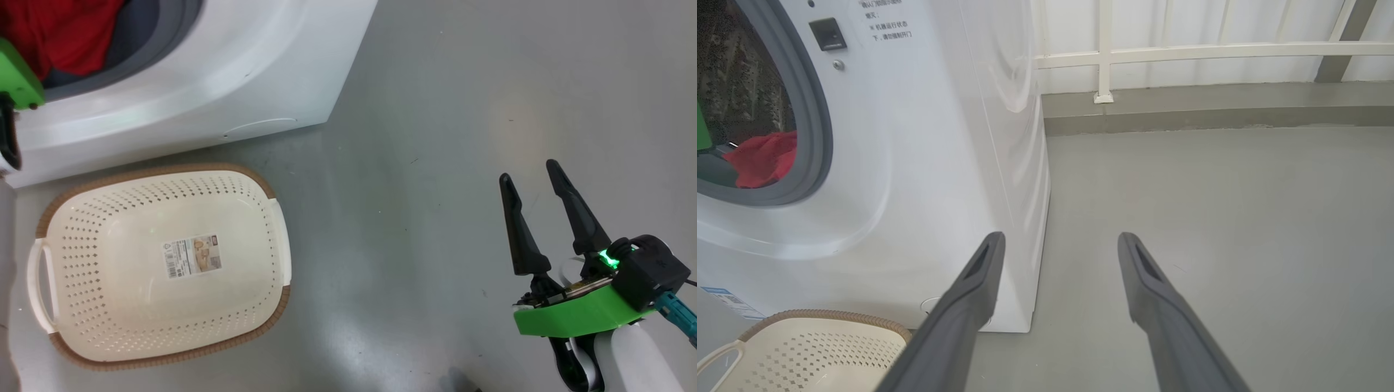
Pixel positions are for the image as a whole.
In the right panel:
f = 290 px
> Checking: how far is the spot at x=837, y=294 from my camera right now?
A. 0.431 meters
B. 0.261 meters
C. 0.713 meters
A. 0.431 meters
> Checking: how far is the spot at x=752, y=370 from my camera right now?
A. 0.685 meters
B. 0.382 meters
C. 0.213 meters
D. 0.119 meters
B. 0.382 meters
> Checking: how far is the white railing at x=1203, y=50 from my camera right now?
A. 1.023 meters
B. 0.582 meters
A. 1.023 meters
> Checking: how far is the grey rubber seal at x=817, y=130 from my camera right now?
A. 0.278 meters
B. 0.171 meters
A. 0.278 meters
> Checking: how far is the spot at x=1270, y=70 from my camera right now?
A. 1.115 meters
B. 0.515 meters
A. 1.115 meters
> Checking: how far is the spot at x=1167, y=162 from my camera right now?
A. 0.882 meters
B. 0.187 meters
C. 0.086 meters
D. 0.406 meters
A. 0.882 meters
